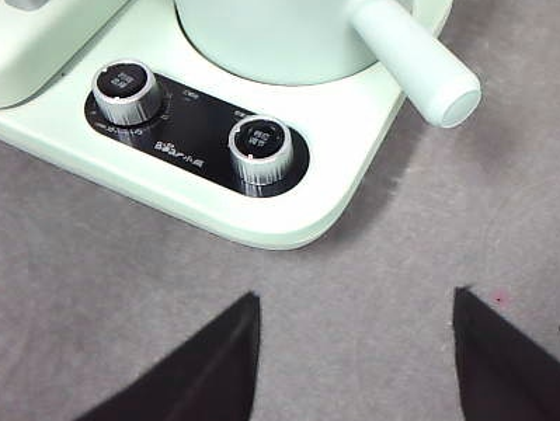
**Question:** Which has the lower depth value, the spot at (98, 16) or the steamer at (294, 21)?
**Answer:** the steamer at (294, 21)

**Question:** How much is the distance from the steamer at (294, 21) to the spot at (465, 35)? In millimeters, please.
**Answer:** 195 mm

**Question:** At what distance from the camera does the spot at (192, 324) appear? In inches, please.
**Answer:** 14.3 in

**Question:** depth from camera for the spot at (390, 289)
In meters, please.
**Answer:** 0.367 m

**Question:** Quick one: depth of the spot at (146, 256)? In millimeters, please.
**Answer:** 386 mm

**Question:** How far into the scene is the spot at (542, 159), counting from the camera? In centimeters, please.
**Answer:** 40.4 cm

